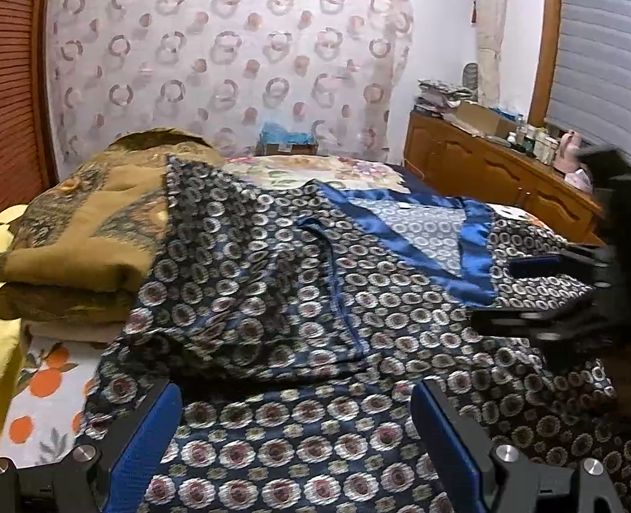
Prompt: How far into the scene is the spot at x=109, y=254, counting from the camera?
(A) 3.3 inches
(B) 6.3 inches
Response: B

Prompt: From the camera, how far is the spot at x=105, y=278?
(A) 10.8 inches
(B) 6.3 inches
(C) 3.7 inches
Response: B

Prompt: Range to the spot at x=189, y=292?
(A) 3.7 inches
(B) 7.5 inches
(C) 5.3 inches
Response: B

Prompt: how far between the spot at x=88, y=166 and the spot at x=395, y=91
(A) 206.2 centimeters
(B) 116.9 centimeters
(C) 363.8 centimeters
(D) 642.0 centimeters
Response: A

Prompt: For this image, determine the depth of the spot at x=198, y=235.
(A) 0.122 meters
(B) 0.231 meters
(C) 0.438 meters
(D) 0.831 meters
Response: B

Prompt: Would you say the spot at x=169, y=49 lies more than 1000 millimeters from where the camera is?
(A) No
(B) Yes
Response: B

